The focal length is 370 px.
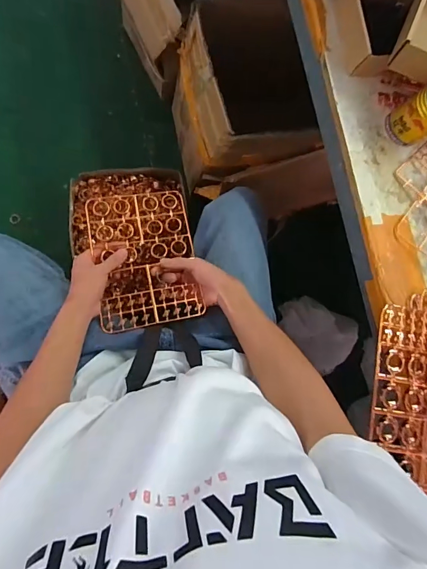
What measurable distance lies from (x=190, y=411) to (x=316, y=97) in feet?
1.736

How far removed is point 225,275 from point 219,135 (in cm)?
35.8

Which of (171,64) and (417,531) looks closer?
(417,531)

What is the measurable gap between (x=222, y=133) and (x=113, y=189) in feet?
1.065

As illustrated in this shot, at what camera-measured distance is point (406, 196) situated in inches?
21.97

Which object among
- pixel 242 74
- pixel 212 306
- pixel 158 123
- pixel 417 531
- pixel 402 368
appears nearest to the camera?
pixel 417 531

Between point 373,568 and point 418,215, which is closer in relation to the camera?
point 373,568

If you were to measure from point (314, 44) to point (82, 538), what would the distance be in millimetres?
675

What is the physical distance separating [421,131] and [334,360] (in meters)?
0.753

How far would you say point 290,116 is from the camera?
2.438 ft

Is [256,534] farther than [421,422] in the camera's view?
No

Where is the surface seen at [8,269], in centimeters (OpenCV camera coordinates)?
(-33.8, -2.8, 60.7)

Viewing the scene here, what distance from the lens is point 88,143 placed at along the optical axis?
107.8 cm

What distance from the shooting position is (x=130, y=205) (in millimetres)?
621

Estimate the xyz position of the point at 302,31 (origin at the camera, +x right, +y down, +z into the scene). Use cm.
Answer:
(15.2, -43.5, 58.4)

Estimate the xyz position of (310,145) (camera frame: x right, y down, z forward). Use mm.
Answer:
(221, -320, 811)

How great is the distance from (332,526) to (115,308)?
1.368 feet

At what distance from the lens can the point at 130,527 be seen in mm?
246

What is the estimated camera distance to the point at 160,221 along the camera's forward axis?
623 millimetres

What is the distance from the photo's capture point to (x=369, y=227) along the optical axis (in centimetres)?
54.5

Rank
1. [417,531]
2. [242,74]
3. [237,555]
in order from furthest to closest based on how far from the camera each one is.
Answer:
1. [242,74]
2. [417,531]
3. [237,555]

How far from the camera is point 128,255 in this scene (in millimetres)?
601

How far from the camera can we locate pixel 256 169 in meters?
0.868
